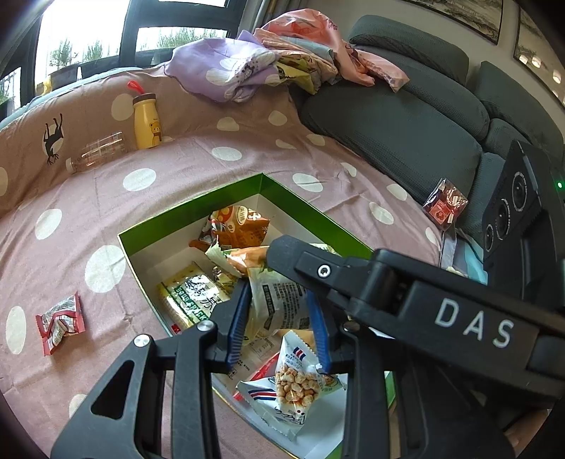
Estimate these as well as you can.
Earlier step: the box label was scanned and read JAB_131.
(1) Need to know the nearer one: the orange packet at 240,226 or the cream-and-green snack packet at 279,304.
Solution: The cream-and-green snack packet.
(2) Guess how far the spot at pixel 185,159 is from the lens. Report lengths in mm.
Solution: 395 mm.
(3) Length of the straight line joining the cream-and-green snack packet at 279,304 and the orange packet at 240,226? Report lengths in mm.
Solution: 153 mm.
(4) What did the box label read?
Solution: The box label read JAB_131.
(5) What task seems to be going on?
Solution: The gripper seems to be picking up or placing snack packets in a box.
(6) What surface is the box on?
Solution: A pinkish-beige cloth with white dots
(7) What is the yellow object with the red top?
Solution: It is a small yellow bottle with a red top.
